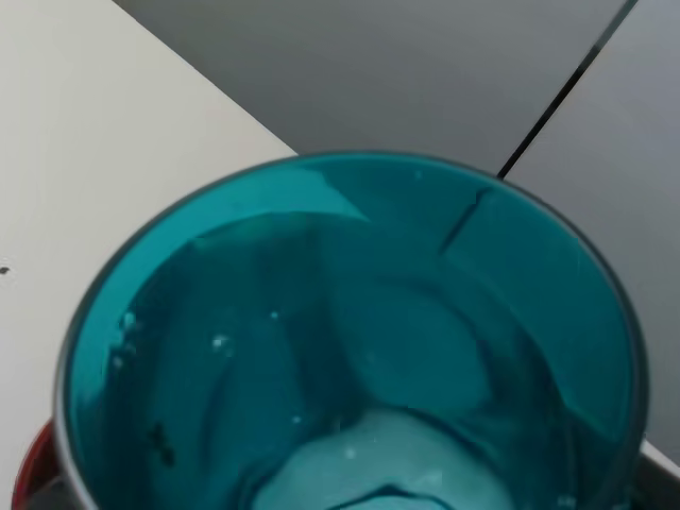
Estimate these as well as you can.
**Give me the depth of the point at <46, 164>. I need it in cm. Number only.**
36.3

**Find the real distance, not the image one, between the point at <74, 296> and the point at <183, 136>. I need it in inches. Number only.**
5.0

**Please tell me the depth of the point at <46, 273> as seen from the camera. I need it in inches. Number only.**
13.0

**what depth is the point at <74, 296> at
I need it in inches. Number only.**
12.9

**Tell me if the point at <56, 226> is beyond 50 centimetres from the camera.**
No.

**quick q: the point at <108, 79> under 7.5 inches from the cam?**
No.

